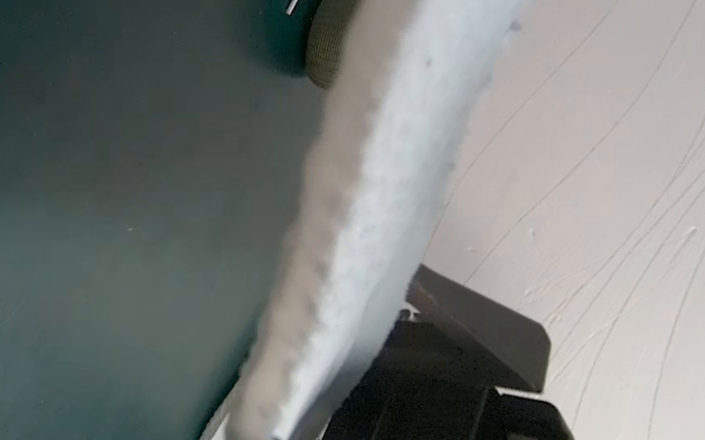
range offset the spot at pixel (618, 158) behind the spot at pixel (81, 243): 53.5 centimeters.
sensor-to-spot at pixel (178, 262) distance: 30.5 centimeters.
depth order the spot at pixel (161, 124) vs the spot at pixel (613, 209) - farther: The spot at pixel (613, 209).
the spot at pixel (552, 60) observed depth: 78.6 centimeters.
